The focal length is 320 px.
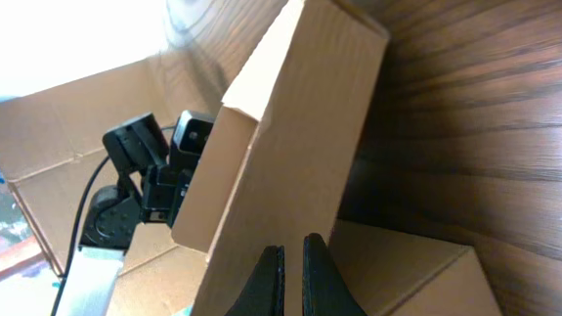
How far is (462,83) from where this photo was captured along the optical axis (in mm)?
108

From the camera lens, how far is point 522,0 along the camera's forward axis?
8.3 centimetres

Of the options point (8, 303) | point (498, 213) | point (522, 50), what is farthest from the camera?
point (8, 303)

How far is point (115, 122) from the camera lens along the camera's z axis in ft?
3.20

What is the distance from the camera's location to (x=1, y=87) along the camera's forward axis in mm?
754

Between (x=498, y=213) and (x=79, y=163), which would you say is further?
(x=79, y=163)

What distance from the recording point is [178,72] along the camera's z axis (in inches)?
22.64

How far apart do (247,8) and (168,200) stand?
8.71 inches

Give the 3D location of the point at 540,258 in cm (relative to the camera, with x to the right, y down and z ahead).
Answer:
(9.2, 3.6, 11.1)

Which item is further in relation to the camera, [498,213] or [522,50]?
[498,213]

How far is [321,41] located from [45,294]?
1.20m

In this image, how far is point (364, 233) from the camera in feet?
0.65

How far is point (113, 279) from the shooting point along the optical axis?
413 mm

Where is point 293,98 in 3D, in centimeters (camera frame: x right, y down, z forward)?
(0.4, -2.0, 10.4)

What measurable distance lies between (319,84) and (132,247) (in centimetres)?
109.2

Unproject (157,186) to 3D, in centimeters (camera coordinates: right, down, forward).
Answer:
(-13.1, 3.0, 33.9)

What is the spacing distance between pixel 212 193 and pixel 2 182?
95.5cm

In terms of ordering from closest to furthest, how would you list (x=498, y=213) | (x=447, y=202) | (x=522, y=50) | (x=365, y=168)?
(x=522, y=50) → (x=498, y=213) → (x=447, y=202) → (x=365, y=168)

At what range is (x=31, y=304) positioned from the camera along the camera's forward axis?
94.5cm

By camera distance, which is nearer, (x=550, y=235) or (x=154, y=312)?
(x=550, y=235)

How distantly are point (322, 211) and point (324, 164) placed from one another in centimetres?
1.6

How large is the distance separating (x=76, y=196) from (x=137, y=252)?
257mm

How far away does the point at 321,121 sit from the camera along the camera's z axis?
0.11m
